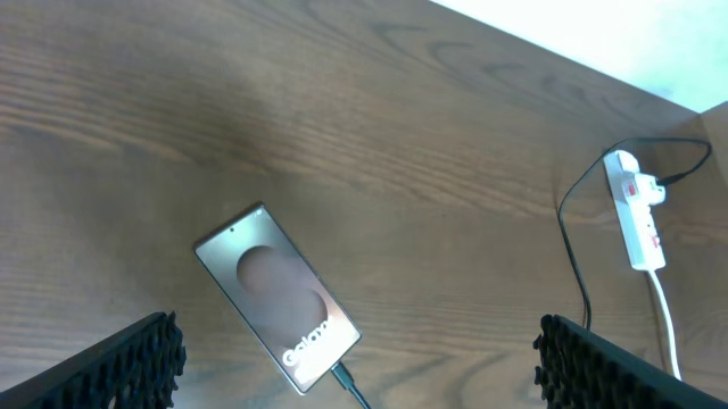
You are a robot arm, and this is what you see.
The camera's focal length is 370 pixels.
what is distance of the surface at (x=477, y=113) to the camera
Report lengths in inches. Digits only. Answer: 21.8
what is distance of the surface at (x=377, y=294) to the camera
Report lengths in inches. Digits only. Answer: 15.4
what is distance of the surface at (x=345, y=166) to the camera
Report lengths in inches. Digits only. Answer: 16.7
what is distance of the surface at (x=377, y=311) to the camera
Report lengths in inches. Digits only. Answer: 15.2
what is distance of the surface at (x=286, y=389) to the camera
Report lengths in inches. Digits only. Answer: 12.9
what is distance of the surface at (x=281, y=178) to the camera
Report lengths in inches. Digits only. Answer: 15.2
Taking depth into account, what's the distance between the surface at (x=281, y=178) and the surface at (x=377, y=311) (inches)? Digits only. Answer: 6.7
How far off is the surface at (x=29, y=340) from whoever took this picture (inches)? Digits only. Answer: 10.4
